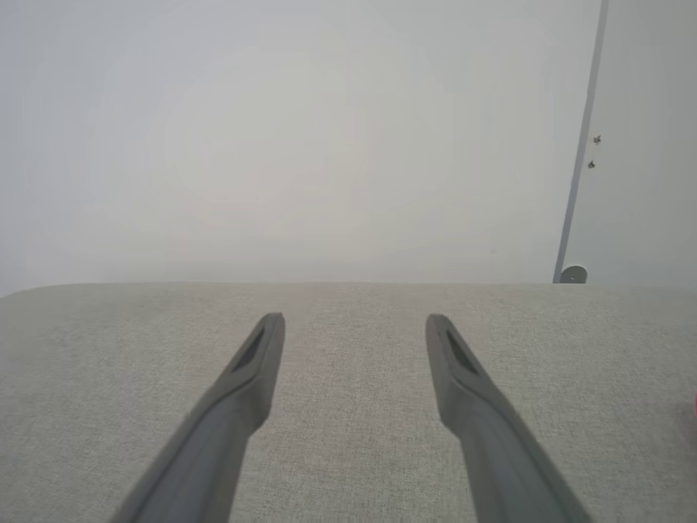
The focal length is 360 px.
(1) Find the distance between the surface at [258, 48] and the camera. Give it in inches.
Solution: The surface at [258, 48] sits about 19.2 in away.
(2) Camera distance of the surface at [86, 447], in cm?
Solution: Looks like 26.3 cm.
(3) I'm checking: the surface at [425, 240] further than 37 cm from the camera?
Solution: Yes
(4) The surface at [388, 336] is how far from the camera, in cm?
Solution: It's about 33.9 cm away.
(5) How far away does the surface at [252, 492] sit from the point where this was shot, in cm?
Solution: It's roughly 22.1 cm from the lens.
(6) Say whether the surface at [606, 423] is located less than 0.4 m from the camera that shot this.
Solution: Yes
